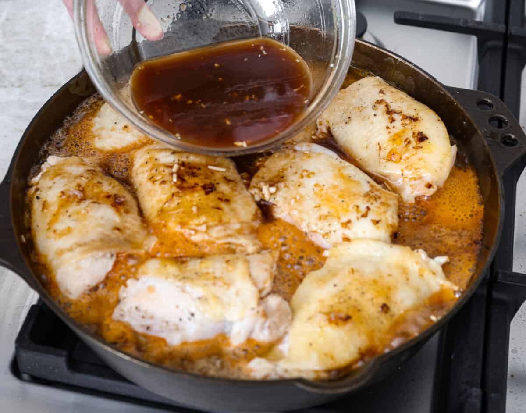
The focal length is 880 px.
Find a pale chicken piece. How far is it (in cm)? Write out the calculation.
Pixel: (354, 307)
Edge pixels: (253, 375), (442, 257)
Size in the image = √((442 - 253)² + (375 - 257)²) = 223 px
Physical size ≈ 13.6 cm
Distance = focal length · physical size / size in the image = 880 · 13.6 / 223 = 53.7 cm
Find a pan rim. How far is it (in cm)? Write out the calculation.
Pixel: (299, 382)
Edge pixels: (41, 293), (491, 264)
Size in the image = √((491 - 41)² + (293 - 264)²) = 451 px
Physical size ≈ 25.2 cm
Distance = focal length · physical size / size in the image = 880 · 25.2 / 451 = 49.2 cm
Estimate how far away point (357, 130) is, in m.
0.639
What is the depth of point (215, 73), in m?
0.617
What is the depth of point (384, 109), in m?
0.639
